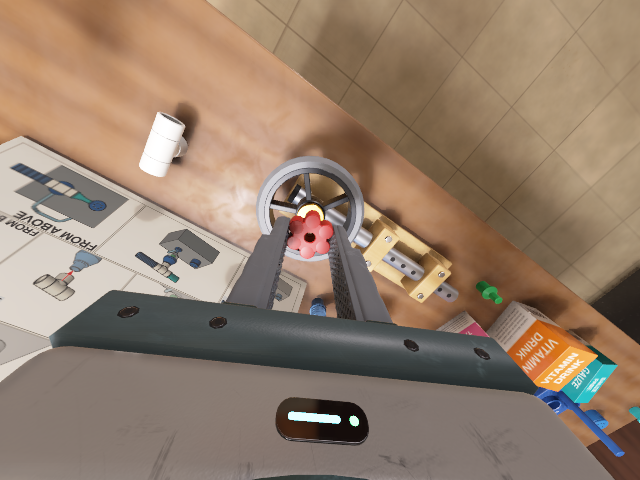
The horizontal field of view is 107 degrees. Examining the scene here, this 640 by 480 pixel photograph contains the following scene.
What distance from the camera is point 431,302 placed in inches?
16.86

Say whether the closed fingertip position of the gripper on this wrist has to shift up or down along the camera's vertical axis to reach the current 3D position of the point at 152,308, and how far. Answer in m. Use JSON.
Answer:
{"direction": "down", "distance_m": 0.025}

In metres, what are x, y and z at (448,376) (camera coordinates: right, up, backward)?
(0.035, -0.038, -0.066)

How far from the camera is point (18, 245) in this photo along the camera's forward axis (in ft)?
0.814

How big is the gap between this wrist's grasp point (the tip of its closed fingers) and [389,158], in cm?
19.3

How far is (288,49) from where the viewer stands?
97.3 centimetres

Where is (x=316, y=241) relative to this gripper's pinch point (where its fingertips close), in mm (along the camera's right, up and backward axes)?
(6, -7, 14)

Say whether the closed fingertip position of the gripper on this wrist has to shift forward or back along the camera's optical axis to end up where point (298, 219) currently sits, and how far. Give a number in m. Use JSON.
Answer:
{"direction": "back", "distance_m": 0.020}

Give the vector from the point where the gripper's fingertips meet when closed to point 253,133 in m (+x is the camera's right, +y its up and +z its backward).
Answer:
(-0.078, 0.134, -0.103)

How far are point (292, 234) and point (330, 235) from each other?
0.102 feet

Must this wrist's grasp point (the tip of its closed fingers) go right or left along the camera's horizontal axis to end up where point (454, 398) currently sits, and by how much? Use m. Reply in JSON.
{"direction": "right", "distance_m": 0.042}

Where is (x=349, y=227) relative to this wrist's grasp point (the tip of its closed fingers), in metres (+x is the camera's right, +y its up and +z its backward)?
(0.043, 0.009, -0.067)

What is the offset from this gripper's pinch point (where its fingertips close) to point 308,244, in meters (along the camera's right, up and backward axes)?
(0.000, -0.009, 0.013)

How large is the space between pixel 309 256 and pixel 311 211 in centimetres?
3.8

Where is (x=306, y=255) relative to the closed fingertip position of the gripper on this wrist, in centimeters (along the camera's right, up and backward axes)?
(-0.2, -1.8, 0.9)

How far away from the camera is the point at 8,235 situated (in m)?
0.248

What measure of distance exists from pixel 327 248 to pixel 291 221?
0.037 metres

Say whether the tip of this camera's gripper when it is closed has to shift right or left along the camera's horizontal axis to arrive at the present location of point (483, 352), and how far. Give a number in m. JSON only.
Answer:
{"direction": "right", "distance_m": 0.062}

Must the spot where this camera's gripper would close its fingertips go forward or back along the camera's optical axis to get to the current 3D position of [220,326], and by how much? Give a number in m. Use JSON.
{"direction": "back", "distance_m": 0.141}

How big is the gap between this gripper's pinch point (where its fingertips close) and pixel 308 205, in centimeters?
5.5
